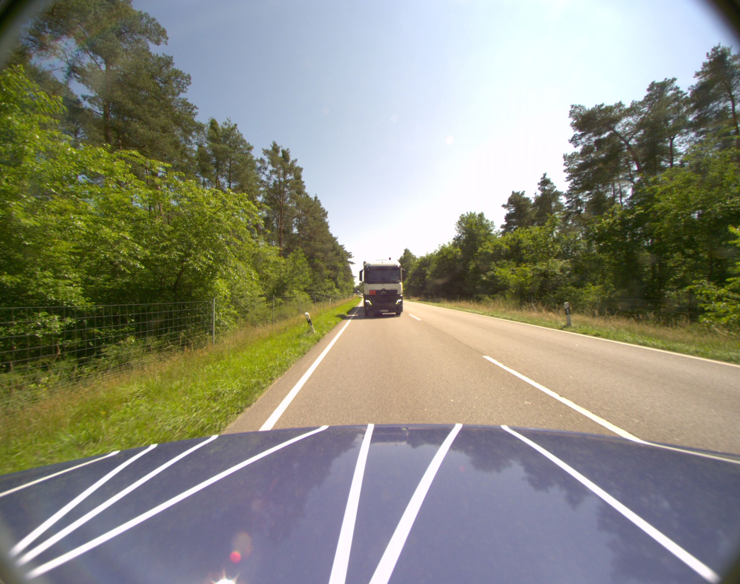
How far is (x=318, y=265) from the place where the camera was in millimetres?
43367

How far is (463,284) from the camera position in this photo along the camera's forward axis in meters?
46.4

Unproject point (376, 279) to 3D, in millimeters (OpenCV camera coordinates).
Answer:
(318, -1115, 18200)

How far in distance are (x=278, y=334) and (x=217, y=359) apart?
3.95 meters

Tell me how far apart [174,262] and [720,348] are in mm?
15892

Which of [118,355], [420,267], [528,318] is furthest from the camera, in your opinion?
[420,267]

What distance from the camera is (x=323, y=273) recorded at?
44686 mm

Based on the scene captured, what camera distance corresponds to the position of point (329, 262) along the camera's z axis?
5439 centimetres

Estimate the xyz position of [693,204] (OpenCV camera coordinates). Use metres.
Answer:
(18.25, -5.12, 14.71)

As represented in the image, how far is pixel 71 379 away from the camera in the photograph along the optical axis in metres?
6.98

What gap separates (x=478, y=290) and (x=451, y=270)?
11248 millimetres

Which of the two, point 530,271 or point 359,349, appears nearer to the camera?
point 359,349

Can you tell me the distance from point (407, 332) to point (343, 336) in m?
2.56

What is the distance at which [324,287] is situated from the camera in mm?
45477

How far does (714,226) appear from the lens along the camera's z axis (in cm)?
1676

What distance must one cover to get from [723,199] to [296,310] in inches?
1063

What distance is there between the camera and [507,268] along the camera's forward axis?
27.5 meters

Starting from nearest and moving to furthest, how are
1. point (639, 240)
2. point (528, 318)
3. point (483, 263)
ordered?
1. point (528, 318)
2. point (639, 240)
3. point (483, 263)

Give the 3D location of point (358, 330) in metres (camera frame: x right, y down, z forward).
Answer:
(-0.56, 1.57, 11.31)

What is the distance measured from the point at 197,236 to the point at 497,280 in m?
28.8

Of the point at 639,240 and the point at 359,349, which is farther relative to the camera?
the point at 639,240

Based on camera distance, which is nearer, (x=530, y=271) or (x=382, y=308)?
(x=382, y=308)

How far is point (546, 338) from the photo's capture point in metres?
8.35
